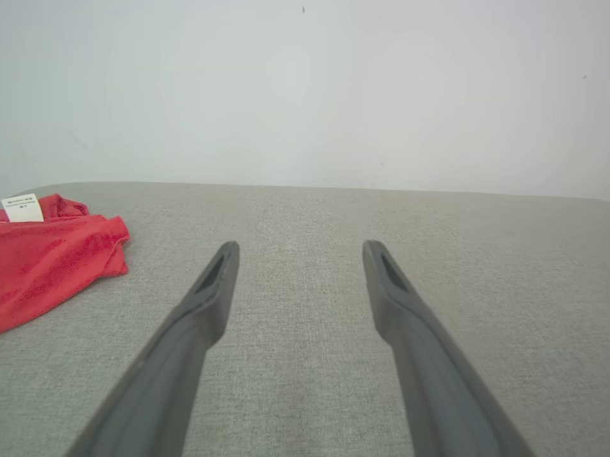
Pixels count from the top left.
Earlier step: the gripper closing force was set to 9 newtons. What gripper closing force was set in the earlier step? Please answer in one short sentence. The gripper closing force was set to 9 newtons.
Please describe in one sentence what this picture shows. The picture shows two grey gripper fingers over a plain grey surface, with a red cloth bearing a white tag at the left and a pale wall in the background.
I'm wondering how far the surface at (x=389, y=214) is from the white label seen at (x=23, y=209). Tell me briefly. 0.380 m or so.
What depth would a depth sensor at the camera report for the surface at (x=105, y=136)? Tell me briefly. 0.554 m or so.
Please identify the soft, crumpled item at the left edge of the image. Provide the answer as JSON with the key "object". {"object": "red cloth"}
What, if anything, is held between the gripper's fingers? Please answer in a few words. Nothing; the gripper is empty.
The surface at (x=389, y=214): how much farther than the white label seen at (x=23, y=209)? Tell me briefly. I'd say 0.134 m.
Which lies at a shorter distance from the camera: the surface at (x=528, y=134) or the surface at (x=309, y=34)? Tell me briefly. The surface at (x=309, y=34).
